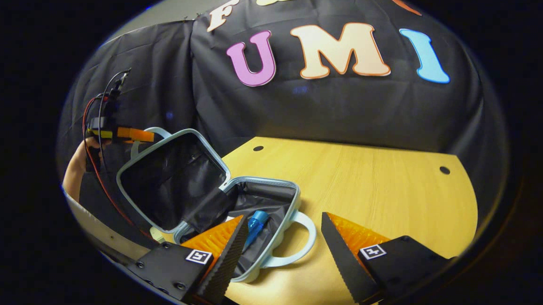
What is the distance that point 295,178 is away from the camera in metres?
0.514

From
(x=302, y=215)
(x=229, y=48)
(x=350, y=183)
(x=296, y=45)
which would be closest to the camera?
(x=302, y=215)

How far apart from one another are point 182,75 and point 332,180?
110.7 cm

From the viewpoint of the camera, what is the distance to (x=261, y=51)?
55.6cm

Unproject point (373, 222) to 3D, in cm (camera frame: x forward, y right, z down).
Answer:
(27.5, 25.3, 20.2)

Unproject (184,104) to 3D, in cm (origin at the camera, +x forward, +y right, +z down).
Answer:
(84.4, -58.6, -35.9)

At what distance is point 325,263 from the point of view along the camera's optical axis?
0.724 feet

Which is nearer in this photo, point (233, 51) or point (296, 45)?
point (296, 45)

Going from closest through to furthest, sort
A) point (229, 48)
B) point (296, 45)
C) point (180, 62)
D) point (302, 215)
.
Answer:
1. point (302, 215)
2. point (296, 45)
3. point (229, 48)
4. point (180, 62)

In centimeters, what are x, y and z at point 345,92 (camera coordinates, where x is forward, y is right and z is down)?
(52.9, 30.2, -28.9)

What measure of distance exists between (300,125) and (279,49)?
443mm

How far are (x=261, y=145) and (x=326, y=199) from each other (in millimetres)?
506

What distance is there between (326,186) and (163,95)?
1.042 metres

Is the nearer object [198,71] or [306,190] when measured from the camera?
[306,190]

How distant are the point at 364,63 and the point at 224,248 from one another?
71.7 cm

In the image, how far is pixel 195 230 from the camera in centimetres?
30.5

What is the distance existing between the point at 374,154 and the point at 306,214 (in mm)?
420

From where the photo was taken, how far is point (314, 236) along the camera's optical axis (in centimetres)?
25.0

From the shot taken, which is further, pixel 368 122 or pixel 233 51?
pixel 233 51

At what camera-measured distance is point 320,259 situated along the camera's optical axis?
9.21 inches

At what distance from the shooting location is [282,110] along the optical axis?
0.703m

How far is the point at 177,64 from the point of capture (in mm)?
703

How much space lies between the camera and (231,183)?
1.440 ft
